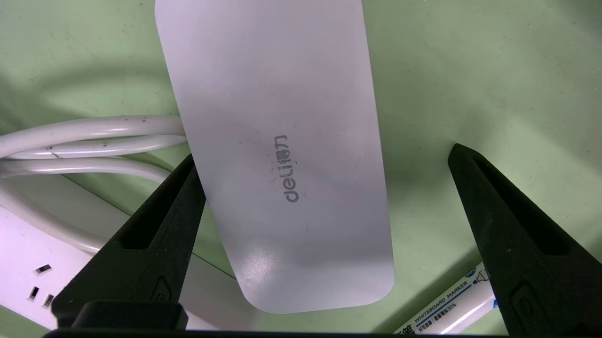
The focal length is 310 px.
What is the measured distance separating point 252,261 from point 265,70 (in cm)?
6.3

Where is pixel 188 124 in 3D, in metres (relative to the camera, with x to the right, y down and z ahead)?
(-0.032, -0.013, 0.086)

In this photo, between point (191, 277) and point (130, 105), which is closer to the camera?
point (130, 105)

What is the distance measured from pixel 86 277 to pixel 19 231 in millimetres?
79

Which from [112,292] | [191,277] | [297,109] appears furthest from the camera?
[191,277]

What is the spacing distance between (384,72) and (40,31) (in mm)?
116

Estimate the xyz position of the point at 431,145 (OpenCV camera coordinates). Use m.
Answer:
(0.044, -0.009, 0.105)

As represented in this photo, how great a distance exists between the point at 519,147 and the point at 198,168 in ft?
0.346

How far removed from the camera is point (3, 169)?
0.114m

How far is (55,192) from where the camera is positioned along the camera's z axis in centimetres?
12.4

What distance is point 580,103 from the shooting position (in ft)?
0.311

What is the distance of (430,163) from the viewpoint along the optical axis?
4.23 inches

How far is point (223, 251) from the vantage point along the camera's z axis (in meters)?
0.138

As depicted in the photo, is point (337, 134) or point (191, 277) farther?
point (191, 277)

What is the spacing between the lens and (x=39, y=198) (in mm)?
120

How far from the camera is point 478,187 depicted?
3.51 inches

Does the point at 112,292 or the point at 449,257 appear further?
the point at 449,257

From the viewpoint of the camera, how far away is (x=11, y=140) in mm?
104

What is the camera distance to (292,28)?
0.247 feet

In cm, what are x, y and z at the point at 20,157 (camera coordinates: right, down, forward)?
(-10.7, -0.5, 11.4)

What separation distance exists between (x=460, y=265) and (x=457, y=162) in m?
0.046

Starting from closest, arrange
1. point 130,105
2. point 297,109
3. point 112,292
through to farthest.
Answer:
point 112,292 < point 297,109 < point 130,105

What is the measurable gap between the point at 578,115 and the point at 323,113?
0.083 meters
